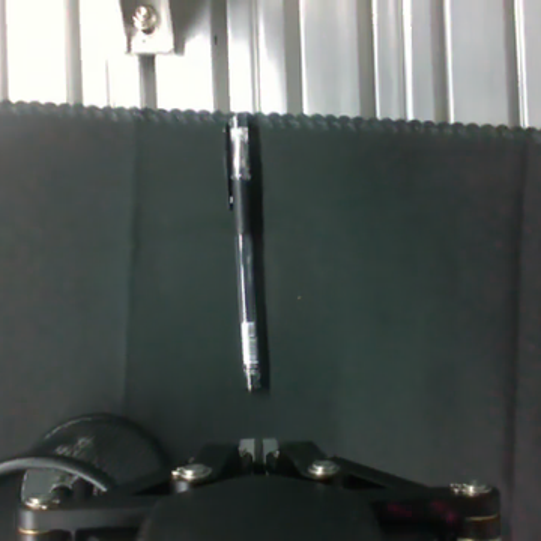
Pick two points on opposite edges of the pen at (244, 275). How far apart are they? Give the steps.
Actual size: about 14.7 cm
Edge pixels: (236, 116), (250, 391)
Apparent size = sqrt((250 - 236)^2 + (391 - 116)^2) = 275 px
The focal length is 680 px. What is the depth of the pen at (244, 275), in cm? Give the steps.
Depth = focal length * actual size / apparent size = 680 * 14.7 / 275 = 36.3 cm
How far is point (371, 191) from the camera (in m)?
0.367
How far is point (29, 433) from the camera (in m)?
0.361
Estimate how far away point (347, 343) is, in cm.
36.3
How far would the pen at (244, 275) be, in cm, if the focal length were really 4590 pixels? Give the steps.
Depth = focal length * actual size / apparent size = 4590 * 14.7 / 275 = 245.4 cm
